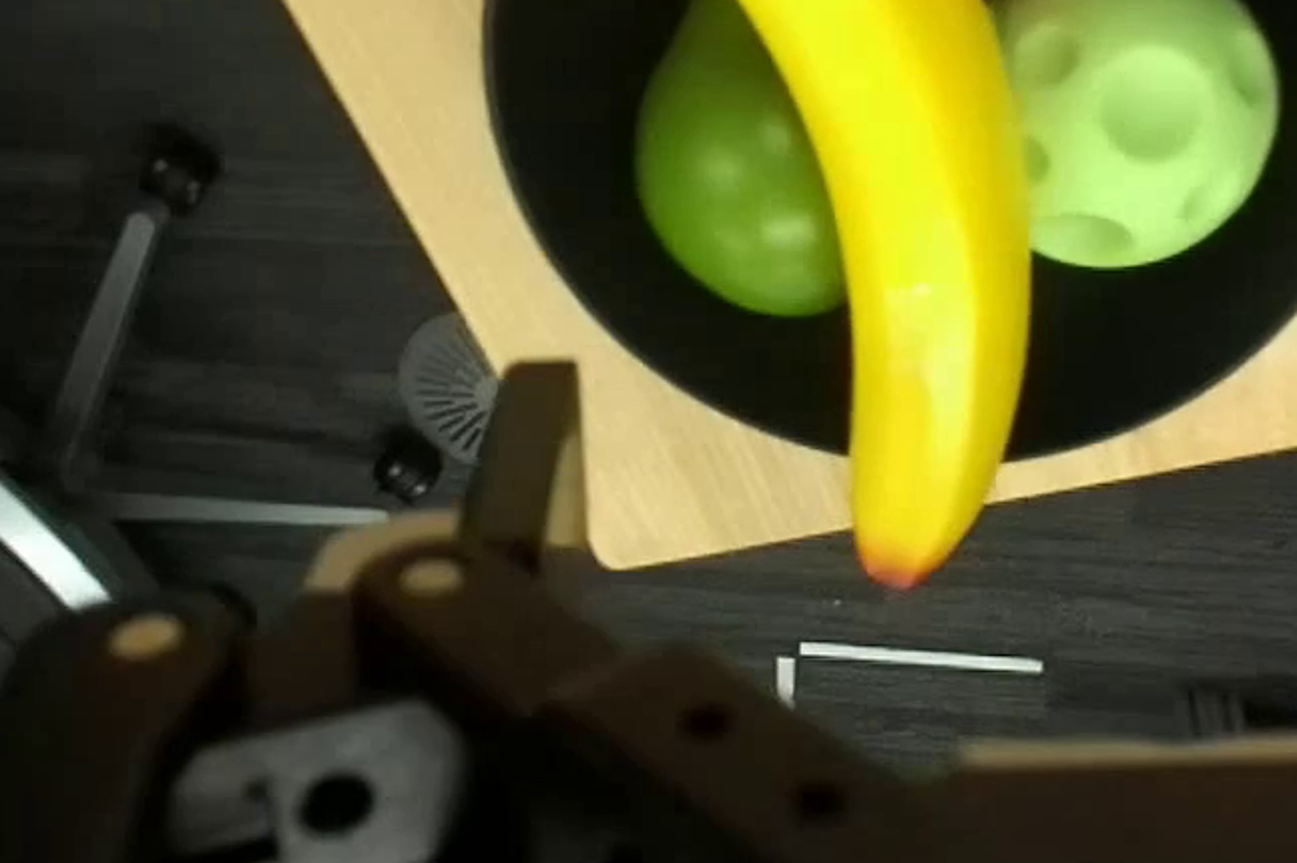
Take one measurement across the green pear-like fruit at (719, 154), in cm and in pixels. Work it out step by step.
True size ≈ 6.1 cm
Opposite edges: (678, 31), (773, 315)
Size in pixels = √((773 - 678)² + (315 - 31)²) = 299 px
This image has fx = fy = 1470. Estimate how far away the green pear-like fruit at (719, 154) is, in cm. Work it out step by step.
Distance from the camera = focal length · true size / size in pixels = 1470 · 6.1 / 299 = 30.0 cm
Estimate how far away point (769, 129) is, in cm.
28.6
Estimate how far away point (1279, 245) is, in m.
0.287
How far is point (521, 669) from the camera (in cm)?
9.9
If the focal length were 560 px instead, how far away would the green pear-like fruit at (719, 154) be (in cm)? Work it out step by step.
Distance from the camera = focal length · true size / size in pixels = 560 · 6.1 / 299 = 11.4 cm
